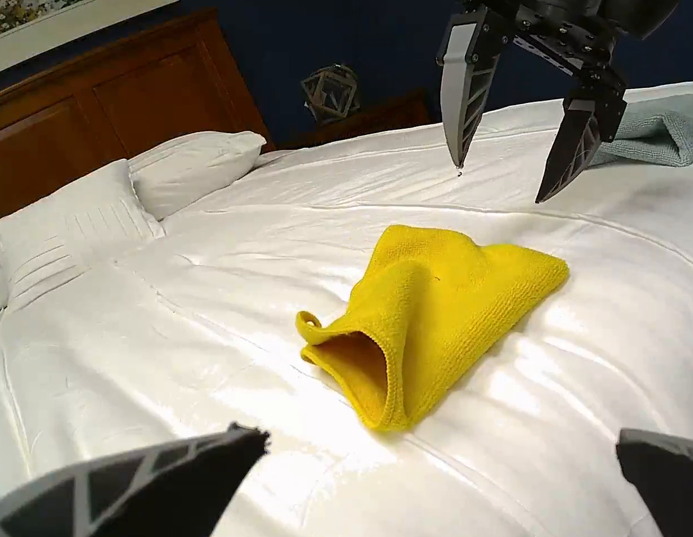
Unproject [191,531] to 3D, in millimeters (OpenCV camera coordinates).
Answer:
(-27, 44, 91)

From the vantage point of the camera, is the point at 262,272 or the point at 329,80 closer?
the point at 262,272

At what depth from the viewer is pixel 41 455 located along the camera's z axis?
393mm

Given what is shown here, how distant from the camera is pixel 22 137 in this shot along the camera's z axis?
6.025 feet

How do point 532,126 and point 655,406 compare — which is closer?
point 655,406

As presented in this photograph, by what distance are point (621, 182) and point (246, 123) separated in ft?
6.330

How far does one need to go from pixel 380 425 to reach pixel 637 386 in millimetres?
137

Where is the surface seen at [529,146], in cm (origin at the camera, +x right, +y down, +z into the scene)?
(21.1, -14.6, 61.6)

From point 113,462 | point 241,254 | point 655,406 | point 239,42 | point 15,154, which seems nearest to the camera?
point 113,462

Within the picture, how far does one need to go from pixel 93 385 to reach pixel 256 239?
0.321 m

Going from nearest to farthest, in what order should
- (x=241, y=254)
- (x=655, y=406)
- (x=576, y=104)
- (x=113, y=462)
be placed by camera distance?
1. (x=113, y=462)
2. (x=655, y=406)
3. (x=576, y=104)
4. (x=241, y=254)

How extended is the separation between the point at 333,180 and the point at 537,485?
732 millimetres

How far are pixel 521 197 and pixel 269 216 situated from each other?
472 mm

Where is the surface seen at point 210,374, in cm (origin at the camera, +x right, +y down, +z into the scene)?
(-10.4, 7.9, 41.9)

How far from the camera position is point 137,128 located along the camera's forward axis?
2006 millimetres

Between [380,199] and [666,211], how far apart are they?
369 millimetres

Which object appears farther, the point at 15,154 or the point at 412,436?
the point at 15,154

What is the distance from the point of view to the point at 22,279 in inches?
47.76

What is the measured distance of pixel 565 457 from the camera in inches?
9.54

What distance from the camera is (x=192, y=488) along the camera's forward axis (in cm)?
9.2

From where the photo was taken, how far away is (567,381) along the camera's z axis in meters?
0.273

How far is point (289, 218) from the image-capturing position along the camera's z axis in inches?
31.16

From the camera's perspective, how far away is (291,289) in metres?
0.519
